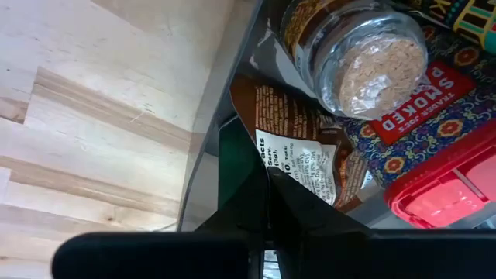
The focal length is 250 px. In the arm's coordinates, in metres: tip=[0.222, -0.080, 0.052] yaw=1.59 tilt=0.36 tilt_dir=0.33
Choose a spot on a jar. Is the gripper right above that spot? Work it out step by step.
Jar: pixel (352, 42)
Where the gripper would land: (266, 161)
Offset right in the image ≈ 0.021 m
Offset up in the image ≈ 0.058 m
Image right, in the arm's axes = (cos(yaw), sin(yaw)) = (cos(1.59), sin(1.59)) = (-0.019, 1.000)
Image up, in the arm's axes = (-sin(yaw), cos(yaw)) = (-1.000, -0.019)
Move = offset right · image right + offset up · image up = 0.021 · (-0.019, 1.000) + 0.058 · (-1.000, -0.019) = (-0.058, 0.020) m
Target = tip + move = (0.222, -0.080) + (-0.058, 0.020) = (0.164, -0.060) m
Distance to move = √((-0.058)² + 0.020²) = 0.061 m
Lined up (within 0.02 m)? 0.061 ≥ 0.02, so no
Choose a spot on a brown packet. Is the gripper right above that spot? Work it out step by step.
Brown packet: pixel (304, 144)
Where the gripper would land: (266, 161)
Offset right in the image ≈ 0.021 m
Offset up in the image ≈ 0.000 m
Image right, in the arm's axes = (cos(yaw), sin(yaw)) = (cos(1.59), sin(1.59)) = (-0.019, 1.000)
Image up, in the arm's axes = (-sin(yaw), cos(yaw)) = (-1.000, -0.019)
Move = offset right · image right + offset up · image up = 0.021 · (-0.019, 1.000) + 0.000 · (-1.000, -0.019) = (0.000, 0.021) m
Target = tip + move = (0.222, -0.080) + (0.000, 0.021) = (0.222, -0.059) m
Distance to move = √(0.000² + 0.021²) = 0.021 m
Lined up (within 0.02 m)? 0.021 ≥ 0.02, so no
